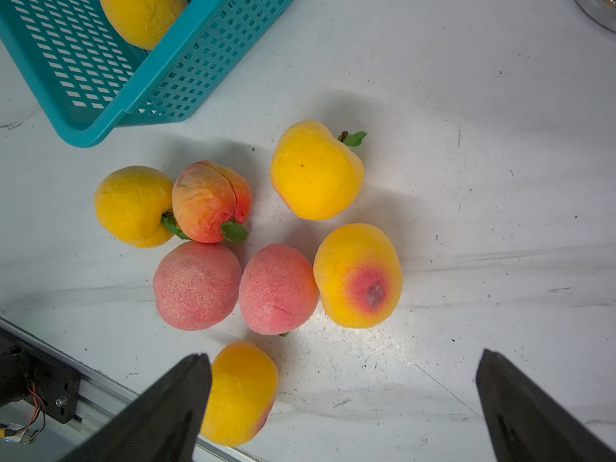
1. Turning the photo 90 degrees so its right edge becomes the bottom, would the wrinkled pink-orange peach seen at (x=210, y=190) be above or below the gripper?
above
2. Which side of the wrinkled pink-orange peach seen at (x=210, y=190) is its near side to the gripper, right or left, as the camera sees it?
right
